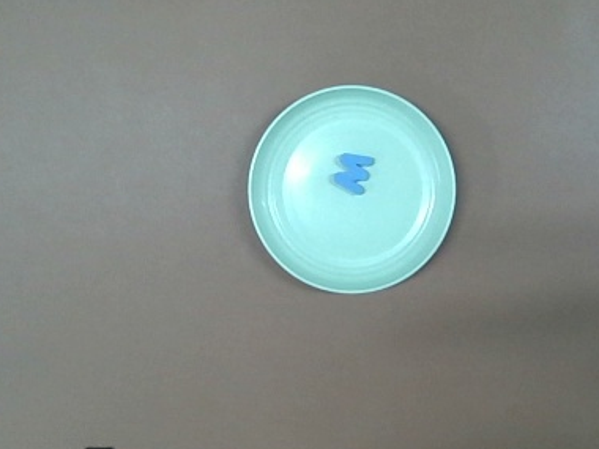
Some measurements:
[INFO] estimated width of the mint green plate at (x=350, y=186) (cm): 19.8
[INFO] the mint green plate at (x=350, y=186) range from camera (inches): 23.8
